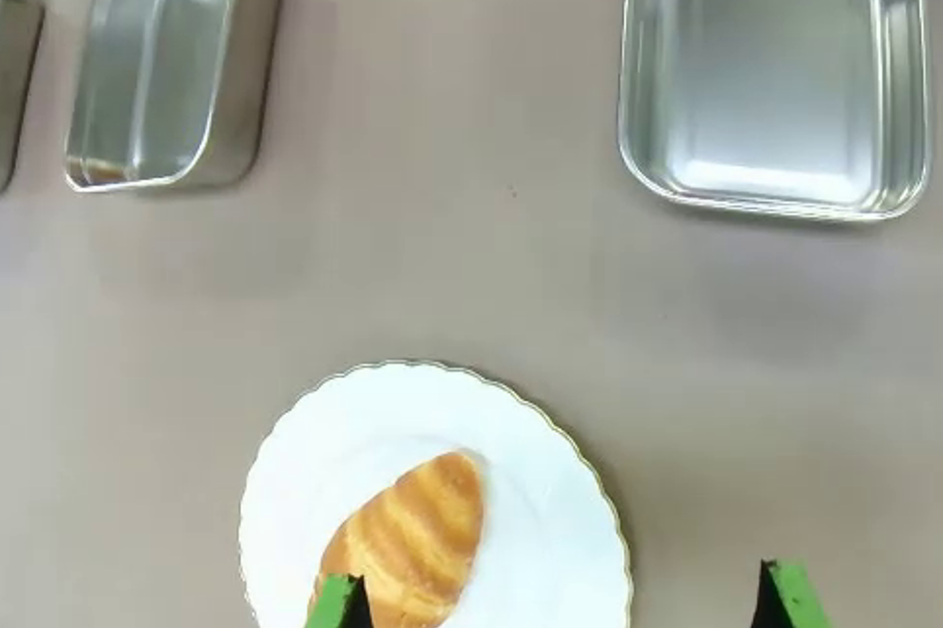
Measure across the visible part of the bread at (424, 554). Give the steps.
Real size ≈ 6.4 cm
Edge pixels: (357, 511), (465, 580)
Size in the image = √((465 − 357)² + (580 − 511)²) = 128 px
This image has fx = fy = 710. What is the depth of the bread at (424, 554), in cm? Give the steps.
Distance = focal length × real size ÷ size in the image = 710 × 6.4 ÷ 128 = 35.5 cm
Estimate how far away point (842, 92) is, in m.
0.290
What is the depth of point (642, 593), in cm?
33.7
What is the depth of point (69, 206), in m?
0.419
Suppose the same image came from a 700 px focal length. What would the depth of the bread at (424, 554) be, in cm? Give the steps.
Distance = focal length × real size ÷ size in the image = 700 × 6.4 ÷ 128 = 35.0 cm
